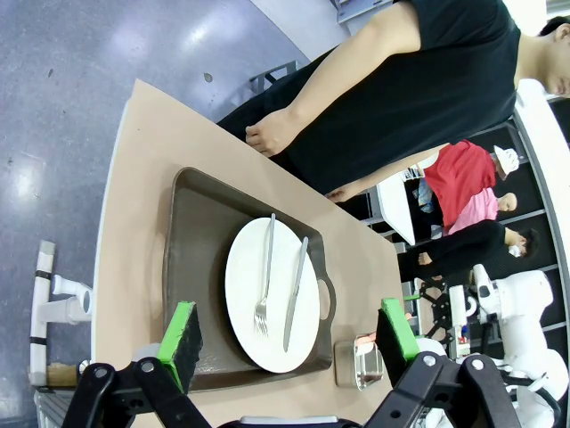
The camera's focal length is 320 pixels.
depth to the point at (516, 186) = 328 centimeters
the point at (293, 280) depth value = 57 centimeters
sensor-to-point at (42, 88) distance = 98 centimeters
